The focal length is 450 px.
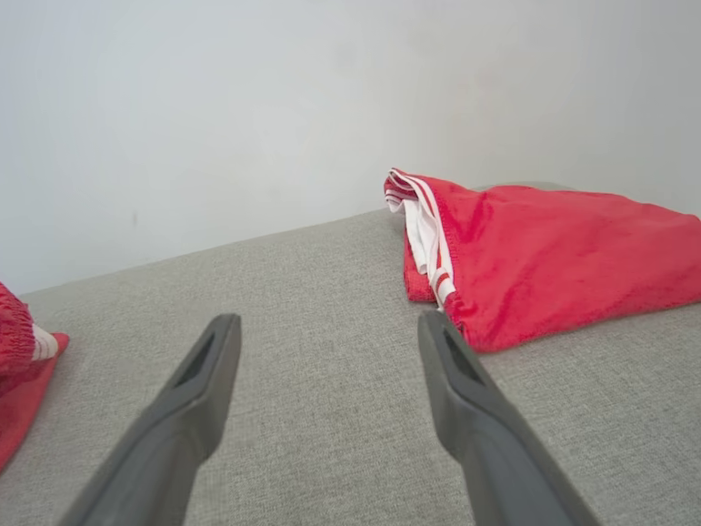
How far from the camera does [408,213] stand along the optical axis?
33.6 centimetres

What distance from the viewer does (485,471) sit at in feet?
0.228

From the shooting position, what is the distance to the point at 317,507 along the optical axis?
171 mm

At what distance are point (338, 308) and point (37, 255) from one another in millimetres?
473

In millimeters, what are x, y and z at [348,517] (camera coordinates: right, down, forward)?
(-1, 100, 166)

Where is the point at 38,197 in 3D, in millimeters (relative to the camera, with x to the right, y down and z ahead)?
(-372, -79, 533)

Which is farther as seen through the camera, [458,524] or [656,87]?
[656,87]

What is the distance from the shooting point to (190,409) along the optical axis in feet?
0.260

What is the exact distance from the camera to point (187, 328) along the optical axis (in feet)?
0.961

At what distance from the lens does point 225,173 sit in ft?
1.846

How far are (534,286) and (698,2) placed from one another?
1.894 ft

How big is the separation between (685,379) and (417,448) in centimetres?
13.3

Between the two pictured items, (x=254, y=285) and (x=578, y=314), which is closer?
(x=578, y=314)

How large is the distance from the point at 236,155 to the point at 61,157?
200 mm

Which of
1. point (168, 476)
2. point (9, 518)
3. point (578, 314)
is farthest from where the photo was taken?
point (578, 314)

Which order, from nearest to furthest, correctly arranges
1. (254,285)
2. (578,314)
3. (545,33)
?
1. (578,314)
2. (254,285)
3. (545,33)

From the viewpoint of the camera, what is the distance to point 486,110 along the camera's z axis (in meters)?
0.590

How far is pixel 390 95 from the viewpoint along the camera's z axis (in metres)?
0.563

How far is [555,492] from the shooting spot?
0.062 m

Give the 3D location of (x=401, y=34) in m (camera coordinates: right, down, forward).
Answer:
(0.058, -0.260, 0.539)

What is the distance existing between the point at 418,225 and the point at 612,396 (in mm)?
167

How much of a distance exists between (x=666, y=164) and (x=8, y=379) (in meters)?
0.808
